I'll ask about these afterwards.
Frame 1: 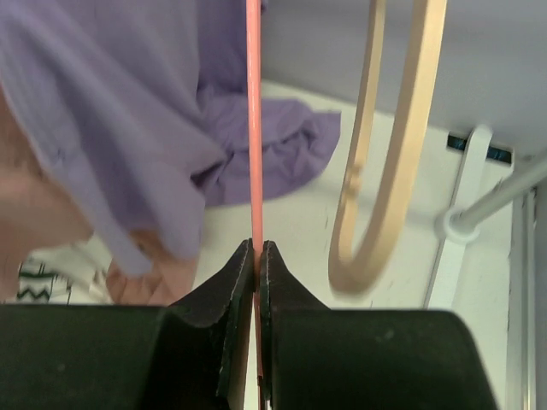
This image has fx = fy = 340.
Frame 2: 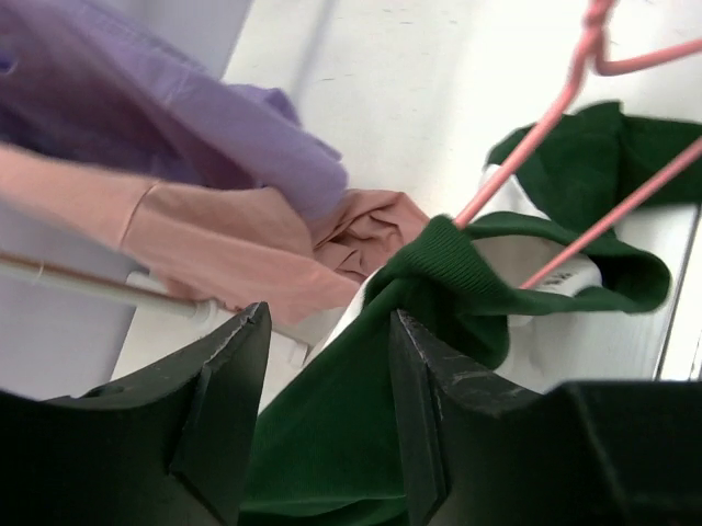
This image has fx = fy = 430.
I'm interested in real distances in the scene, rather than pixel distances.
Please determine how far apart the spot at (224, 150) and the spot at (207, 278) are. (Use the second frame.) Around 11.1 centimetres.
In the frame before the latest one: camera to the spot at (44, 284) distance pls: Around 45.3 centimetres.
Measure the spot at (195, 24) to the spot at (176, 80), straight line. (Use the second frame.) Around 50.0 centimetres.
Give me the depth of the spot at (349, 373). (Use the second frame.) Around 16.3 centimetres.
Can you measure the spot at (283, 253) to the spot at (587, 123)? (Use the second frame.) Around 32.9 centimetres.
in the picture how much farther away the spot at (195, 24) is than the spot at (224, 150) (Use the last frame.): Around 34.7 centimetres.
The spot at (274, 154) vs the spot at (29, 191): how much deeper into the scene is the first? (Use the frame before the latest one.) Around 26.2 centimetres.
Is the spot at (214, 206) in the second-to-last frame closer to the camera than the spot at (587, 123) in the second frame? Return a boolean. False
